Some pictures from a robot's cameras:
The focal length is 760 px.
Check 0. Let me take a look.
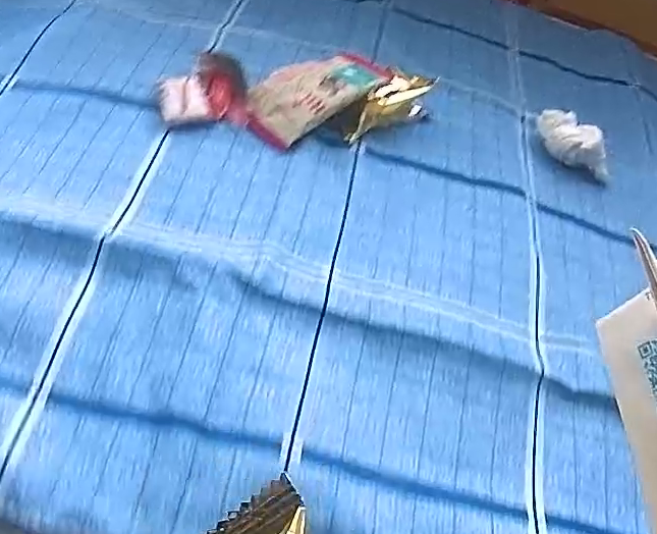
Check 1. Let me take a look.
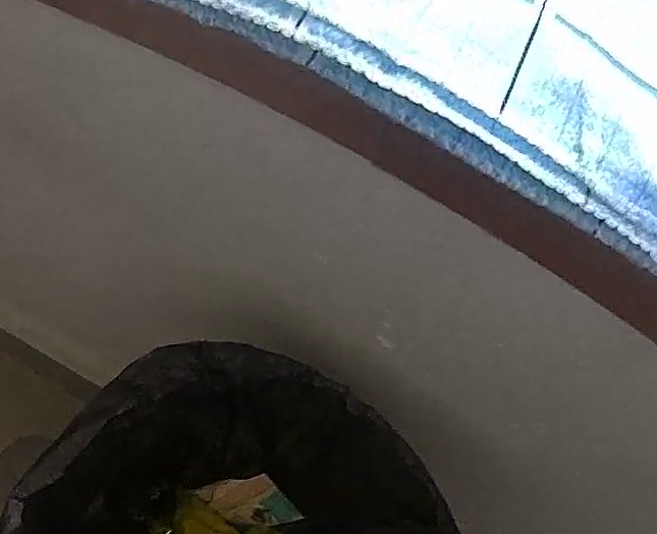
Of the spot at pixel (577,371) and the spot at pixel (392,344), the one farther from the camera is the spot at pixel (392,344).
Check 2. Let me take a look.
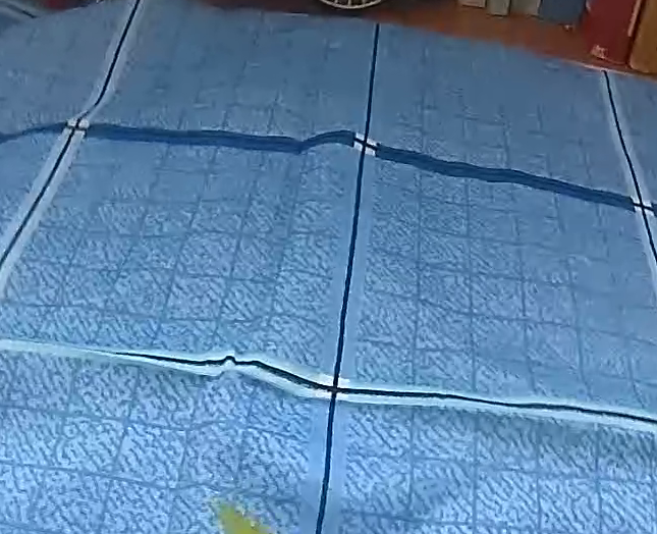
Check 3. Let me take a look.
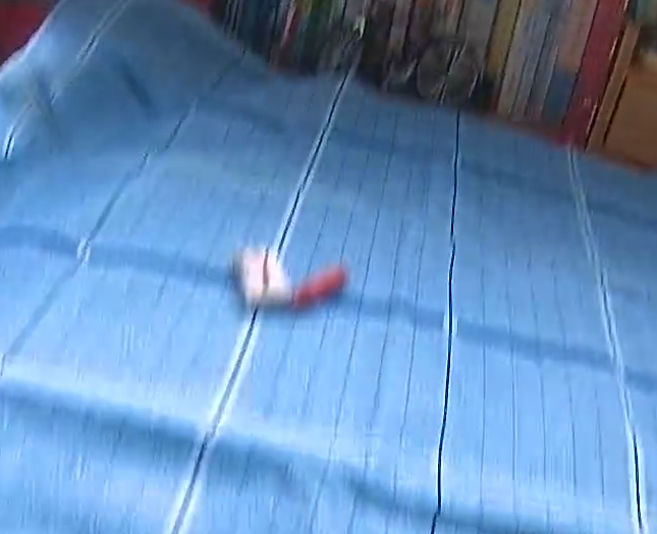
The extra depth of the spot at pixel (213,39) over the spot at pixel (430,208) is 11.6 centimetres.
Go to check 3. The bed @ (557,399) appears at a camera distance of 40.5 centimetres.
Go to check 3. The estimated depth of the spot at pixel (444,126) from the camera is 66.2 centimetres.
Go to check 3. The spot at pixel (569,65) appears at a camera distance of 70.7 centimetres.
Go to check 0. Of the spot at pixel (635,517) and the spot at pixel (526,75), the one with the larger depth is the spot at pixel (526,75).
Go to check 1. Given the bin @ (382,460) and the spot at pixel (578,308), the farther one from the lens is the bin @ (382,460).
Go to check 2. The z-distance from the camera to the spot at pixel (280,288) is 22.4 centimetres.
